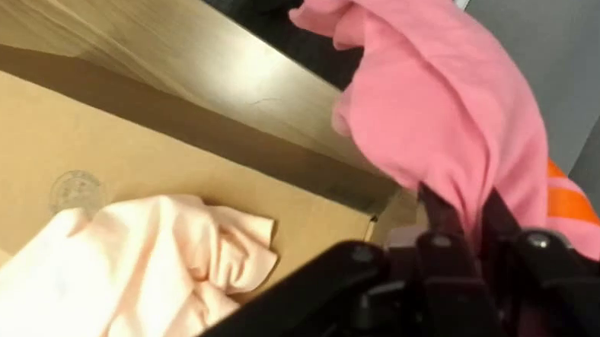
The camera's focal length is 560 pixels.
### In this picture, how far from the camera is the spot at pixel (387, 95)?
Around 174 mm

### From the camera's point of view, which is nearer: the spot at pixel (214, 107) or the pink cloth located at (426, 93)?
The pink cloth located at (426, 93)

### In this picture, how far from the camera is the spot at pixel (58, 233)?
Around 418 mm

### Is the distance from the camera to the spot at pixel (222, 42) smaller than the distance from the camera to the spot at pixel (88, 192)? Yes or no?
No

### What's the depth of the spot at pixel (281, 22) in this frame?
Around 1440 mm

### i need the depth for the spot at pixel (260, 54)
Around 700 mm

